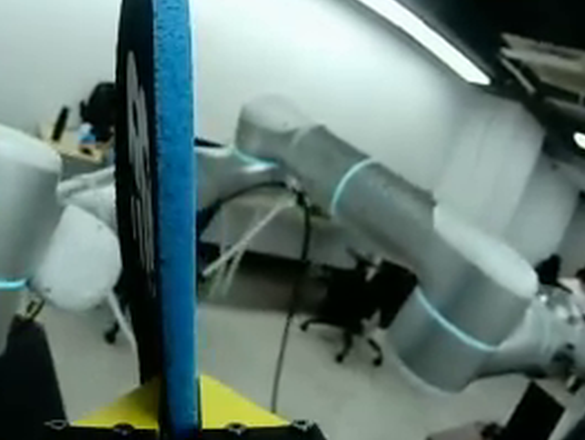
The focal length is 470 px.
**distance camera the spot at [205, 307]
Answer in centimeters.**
297.6 centimeters

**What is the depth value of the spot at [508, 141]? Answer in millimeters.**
4652 millimeters

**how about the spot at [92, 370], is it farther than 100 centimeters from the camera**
yes

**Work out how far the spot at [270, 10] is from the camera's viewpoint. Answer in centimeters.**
326.3 centimeters

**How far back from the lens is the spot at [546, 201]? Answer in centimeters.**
624.2 centimeters

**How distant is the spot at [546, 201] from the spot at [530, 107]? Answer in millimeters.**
2191 millimeters

